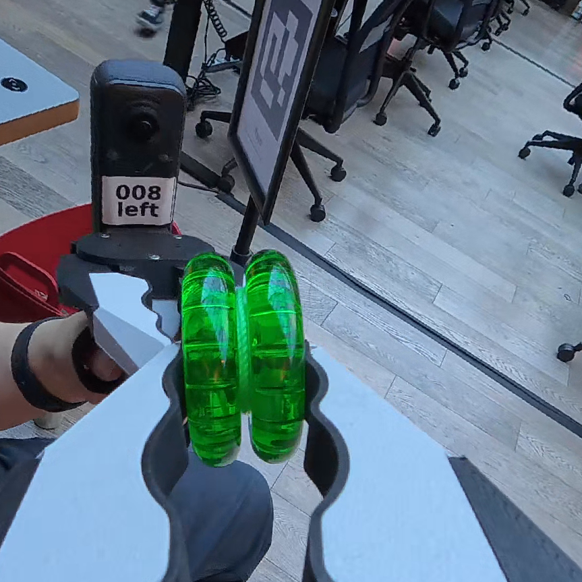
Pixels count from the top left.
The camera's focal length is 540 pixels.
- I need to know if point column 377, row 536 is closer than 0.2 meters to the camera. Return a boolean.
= True
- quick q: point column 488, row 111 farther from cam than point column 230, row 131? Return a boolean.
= True
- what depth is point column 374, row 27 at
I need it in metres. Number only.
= 1.92
